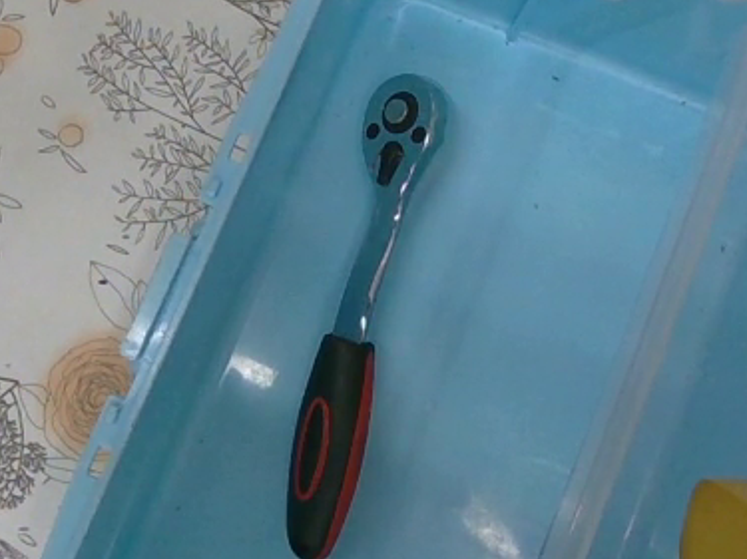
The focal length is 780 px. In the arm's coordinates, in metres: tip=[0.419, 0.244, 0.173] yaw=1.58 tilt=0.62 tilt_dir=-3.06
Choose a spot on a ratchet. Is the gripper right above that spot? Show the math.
Ratchet: at (359, 319)
Where the gripper would land: (318, 435)
Error right in the picture ~ 0.013 m
Error up in the picture ~ 0.034 m
Picture right, in the arm's axes = (cos(yaw), sin(yaw)) = (cos(1.58), sin(1.58)) = (-0.009, 1.000)
Picture up, in the arm's axes = (-sin(yaw), cos(yaw)) = (-1.000, -0.009)
Move = error right * picture right + error up * picture up = 0.013 * (-0.009, 1.000) + 0.034 * (-1.000, -0.009) = (-0.034, 0.013) m
Target = tip + move = (0.419, 0.244) + (-0.034, 0.013) = (0.385, 0.257) m
Distance to move = sqrt((-0.034)**2 + 0.013**2) = 0.036 m
Lined up (within 0.02 m)? 0.036 >= 0.02, so no
